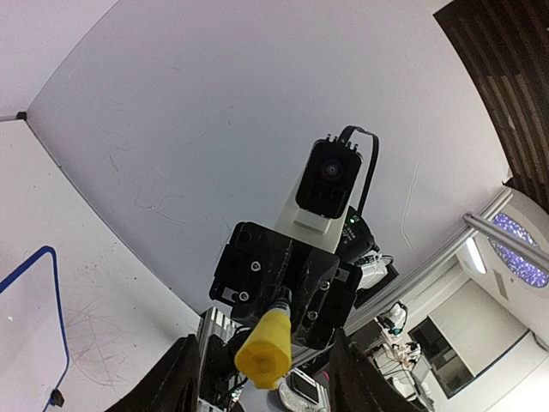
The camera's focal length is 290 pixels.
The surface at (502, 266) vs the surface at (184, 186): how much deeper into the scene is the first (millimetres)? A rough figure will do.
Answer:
2707mm
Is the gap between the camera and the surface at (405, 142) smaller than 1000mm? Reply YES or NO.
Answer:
YES
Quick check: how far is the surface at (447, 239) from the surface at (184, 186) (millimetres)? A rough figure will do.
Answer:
723mm
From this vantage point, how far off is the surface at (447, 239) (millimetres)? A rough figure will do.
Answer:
722mm
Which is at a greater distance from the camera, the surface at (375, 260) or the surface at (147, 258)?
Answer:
the surface at (147, 258)
